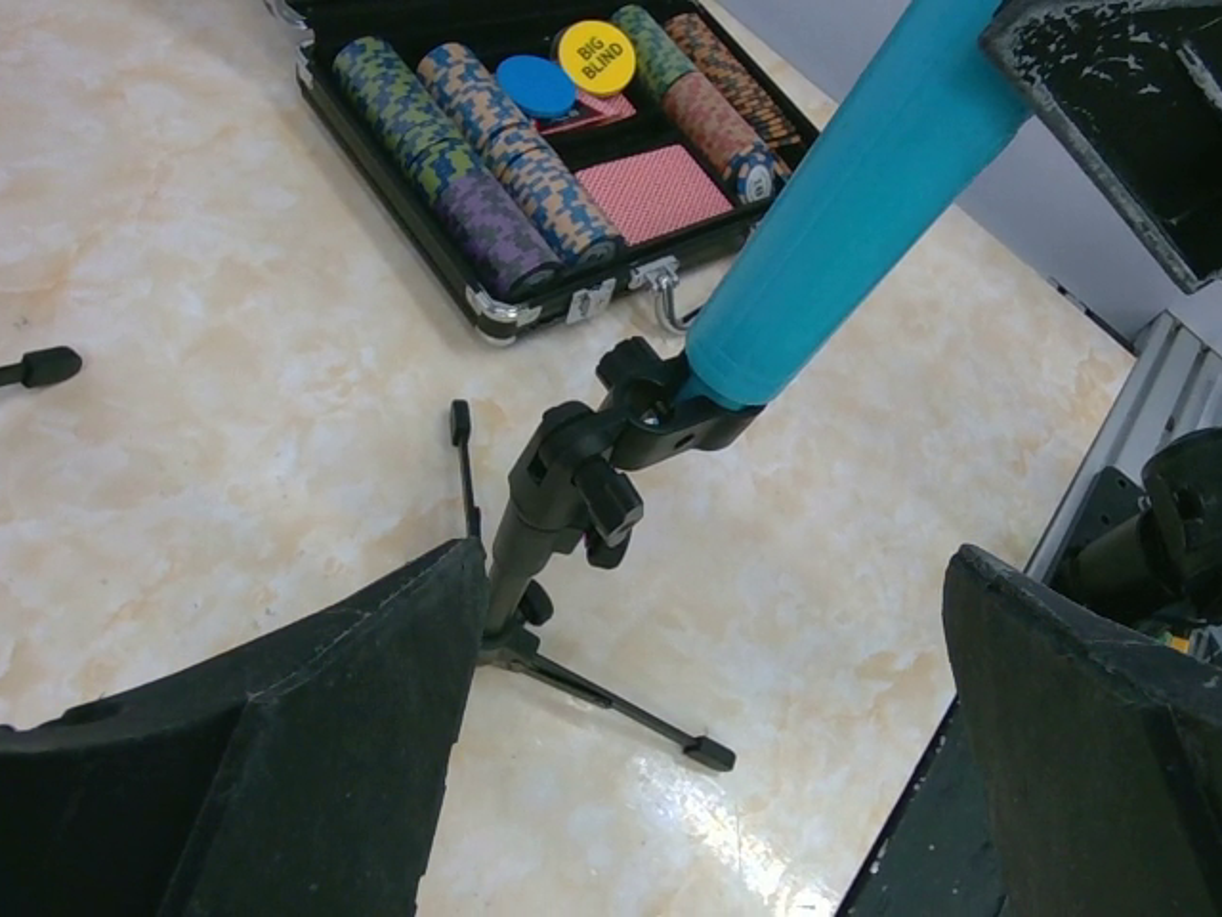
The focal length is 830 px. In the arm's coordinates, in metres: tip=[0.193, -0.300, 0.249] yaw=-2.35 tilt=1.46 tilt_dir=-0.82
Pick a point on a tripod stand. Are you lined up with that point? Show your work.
Tripod stand: pixel (571, 495)
Spot straight below the gripper: (511, 805)
Gap right in the picture ≈ -0.017 m (measured in the arm's xy plane; from this camera angle, the point appears right of the landing spot)
Gap up in the picture ≈ 0.044 m
Picture right, in the arm's axes = (cos(yaw), sin(yaw)) = (cos(-2.35), sin(-2.35)) = (-0.703, -0.711)
Picture up, in the arm's axes = (-sin(yaw), cos(yaw)) = (0.711, -0.703)
Move = gap right × picture right + gap up × picture up = -0.017 × (-0.703, -0.711) + 0.044 × (0.711, -0.703) = (0.043, -0.019) m
Target = tip + move = (0.193, -0.300) + (0.043, -0.019) = (0.236, -0.319) m
Distance to move = √(0.043² + (-0.019)²) = 0.047 m
Lined up (within 0.02 m)? 0.047 ≥ 0.02, so no
